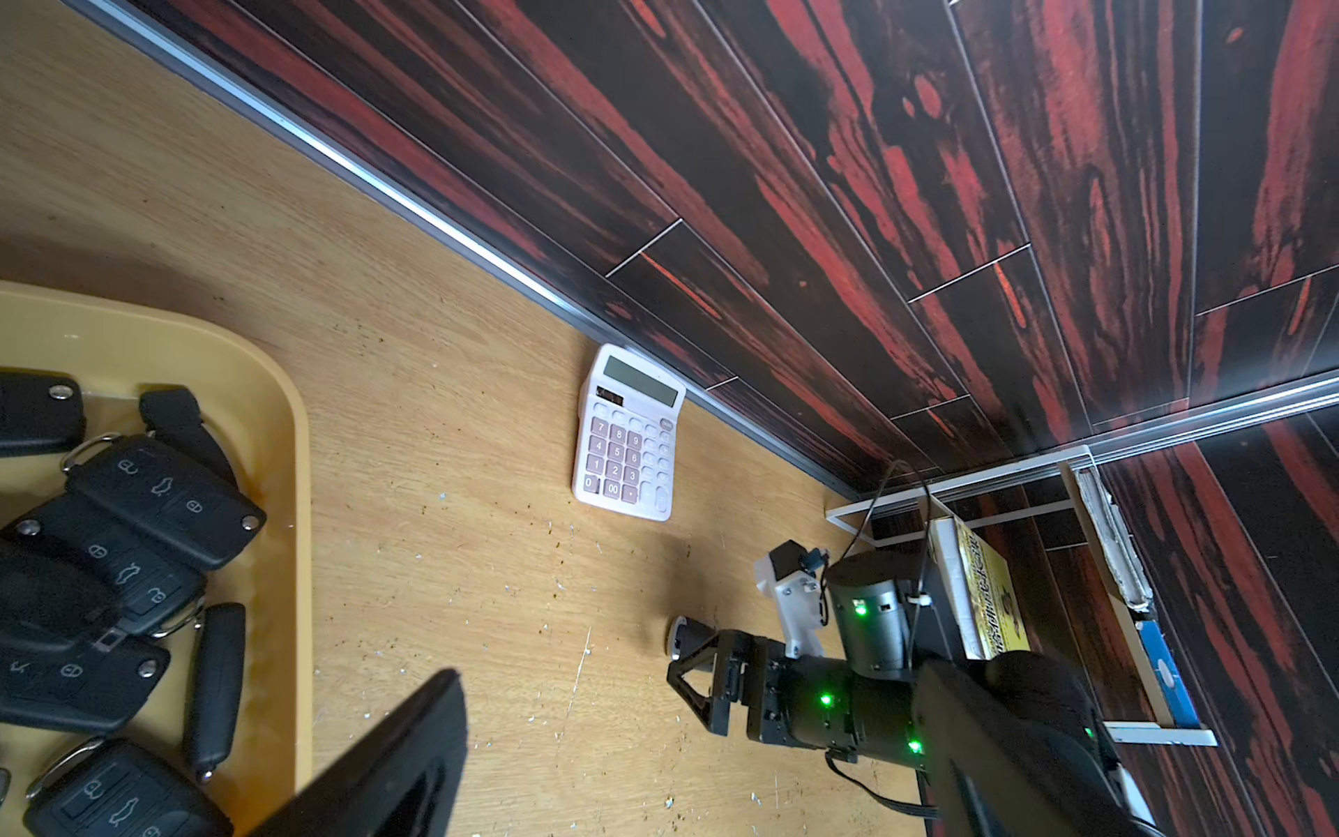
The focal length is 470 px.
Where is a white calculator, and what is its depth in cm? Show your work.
Position in the image: (630, 393)
Edge pixels: (619, 511), (638, 356)
Size in pixels = √((638 − 619)² + (511 − 356)²) = 156 px
Real size ≈ 15.1 cm
Distance from the camera = focal length × real size ÷ size in pixels = 470 × 15.1 ÷ 156 = 45.5 cm
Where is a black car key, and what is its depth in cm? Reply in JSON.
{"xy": [141, 480], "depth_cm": 21.7}
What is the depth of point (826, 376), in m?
0.621
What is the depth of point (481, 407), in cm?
38.8
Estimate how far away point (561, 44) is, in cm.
30.7
